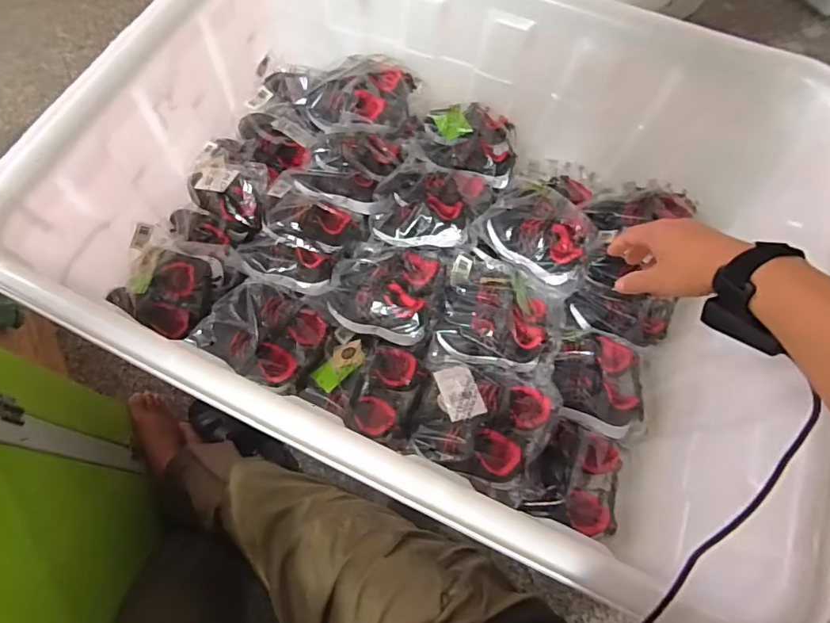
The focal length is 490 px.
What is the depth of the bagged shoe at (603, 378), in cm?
71.7
